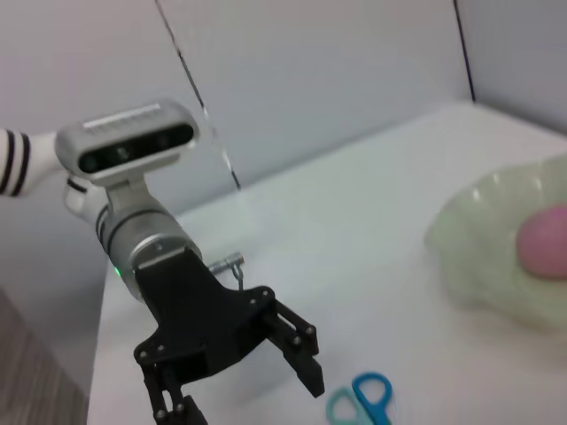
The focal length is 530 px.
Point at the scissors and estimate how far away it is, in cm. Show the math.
Position in the image: (370, 412)
Opposite edges: (330, 398), (390, 398)
Span in pixels = 390 - 330 = 60 px
True span ≈ 4.8 cm
Depth = focal length · true span / span in pixels = 530 · 4.8 / 60 = 42.4 cm
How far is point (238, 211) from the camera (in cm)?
77.3
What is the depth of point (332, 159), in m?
0.83
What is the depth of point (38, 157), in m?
0.47
